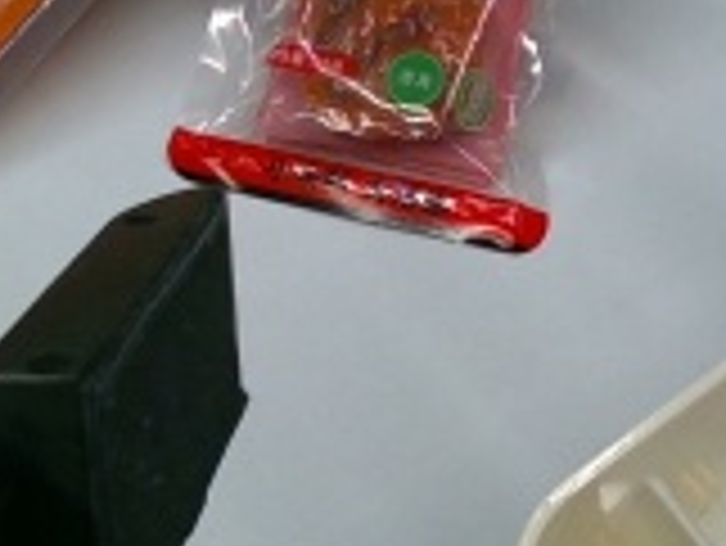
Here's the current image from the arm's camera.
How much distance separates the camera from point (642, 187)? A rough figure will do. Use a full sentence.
The image puts point (642, 187) at a depth of 29 cm.
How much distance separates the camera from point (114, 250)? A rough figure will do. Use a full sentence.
The image puts point (114, 250) at a depth of 9 cm.
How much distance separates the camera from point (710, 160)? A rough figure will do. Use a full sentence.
The image puts point (710, 160) at a depth of 29 cm.
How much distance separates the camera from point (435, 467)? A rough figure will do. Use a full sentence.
The image puts point (435, 467) at a depth of 24 cm.
